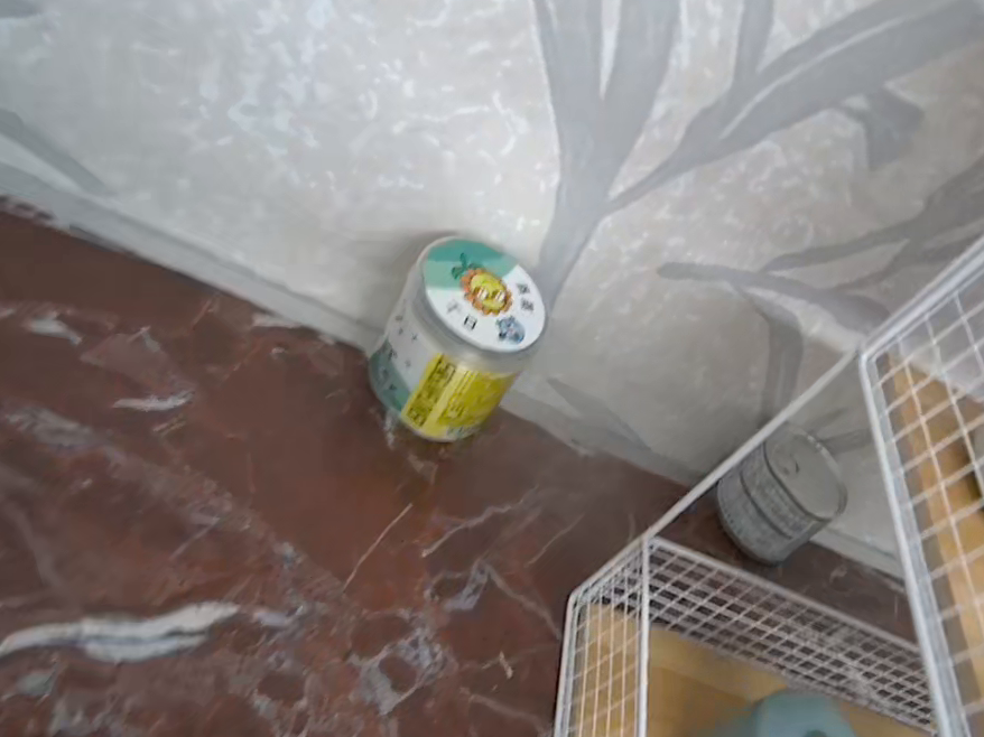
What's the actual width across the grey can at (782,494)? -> approximately 9.3 centimeters
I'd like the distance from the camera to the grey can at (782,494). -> approximately 52.0 centimeters
